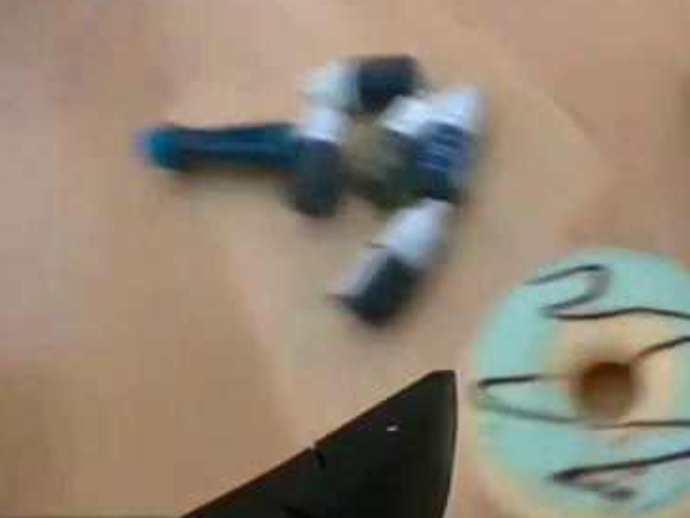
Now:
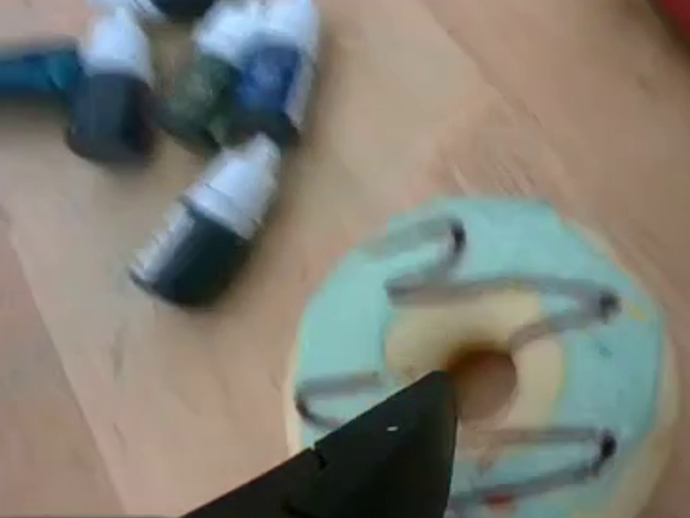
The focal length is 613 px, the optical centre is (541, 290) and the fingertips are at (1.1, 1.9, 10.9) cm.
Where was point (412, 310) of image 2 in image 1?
[562, 329]
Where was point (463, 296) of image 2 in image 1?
[605, 320]
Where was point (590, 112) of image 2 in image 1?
out of view
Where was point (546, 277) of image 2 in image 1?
[668, 308]
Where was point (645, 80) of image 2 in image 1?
out of view
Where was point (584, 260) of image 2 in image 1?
out of view
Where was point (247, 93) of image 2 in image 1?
[424, 166]
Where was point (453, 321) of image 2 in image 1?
[595, 340]
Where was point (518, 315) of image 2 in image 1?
[646, 335]
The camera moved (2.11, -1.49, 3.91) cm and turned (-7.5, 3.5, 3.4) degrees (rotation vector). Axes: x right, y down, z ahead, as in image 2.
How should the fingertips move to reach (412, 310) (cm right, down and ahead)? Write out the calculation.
Match in image 1: (562, 329)
Lens distortion: small
With the camera's turn undone = (562, 329) rotated by (7.5, -3.5, -3.4) degrees = (524, 248)
Shift in x = 524 - 412 = 112 px
Pixels from centre = 524 - 541 = -17 px
Depth = (focal length × move right - pixels from centre × move ahead) / shift = (613 × 2.11 - (-17) × 3.91) / 112 = (1293.43 - (-66.47)) / 112 = 1359.9 / 112 = 12.1 cm
Right of the camera = (x - centre x) × depth / focal length = (412 - 541) × 12.1 / 613 = -2.5 cm
Down from the camera = (y - centre y) × depth / focal length = (310 - 290) × 12.1 / 613 = 0.4 cm
From the fingertips = (right, down, depth) - fingertips = (-2.5, 0.4, 12.1) - (1.1, 1.9, 10.9) = (-3.6, -1.5, 1.2) cm
If I closed now, would that point be between the fingertips? no
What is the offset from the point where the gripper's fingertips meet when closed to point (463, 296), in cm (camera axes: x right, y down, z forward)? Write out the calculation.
Match in image 1: (605, 320)
Lens distortion: small
With the camera's turn undone = (605, 320) rotated by (7.5, -3.5, -3.4) degrees = (567, 237)
Shift in x = 567 - 463 = 104 px
Pixels from centre = 567 - 541 = 26 px
Depth = (focal length × move right - pixels from centre × move ahead) / shift = (613 × 2.11 - 26 × 3.91) / 104 = (1293.43 - 101.66) / 104 = 1191.77 / 104 = 11.5 cm
Right of the camera = (x - centre x) × depth / focal length = (463 - 541) × 11.5 / 613 = -1.5 cm
Down from the camera = (y - centre y) × depth / focal length = (296 - 290) × 11.5 / 613 = 0.1 cm
From the fingertips = (right, down, depth) - fingertips = (-1.5, 0.1, 11.5) - (1.1, 1.9, 10.9) = (-2.6, -1.8, 0.6) cm
If I closed now, would that point be between the fingertips? maybe
